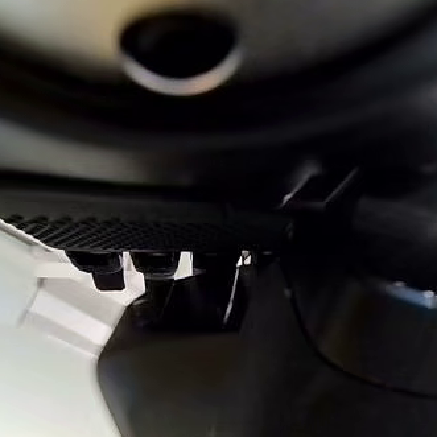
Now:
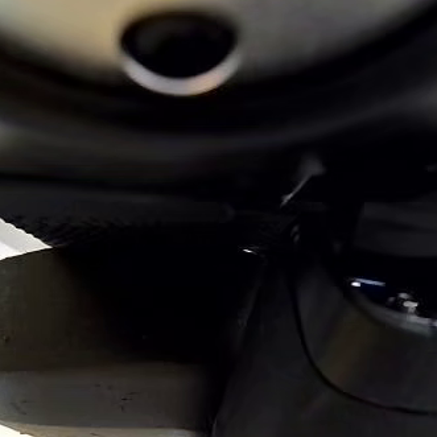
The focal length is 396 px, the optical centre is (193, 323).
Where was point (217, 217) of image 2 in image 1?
on the gripper
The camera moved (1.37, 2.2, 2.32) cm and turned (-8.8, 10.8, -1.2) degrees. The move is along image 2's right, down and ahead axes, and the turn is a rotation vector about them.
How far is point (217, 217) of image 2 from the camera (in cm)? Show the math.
Same point in image 1: it moves with the camera, so can't triangulate
Depth ≈ 6.4 cm
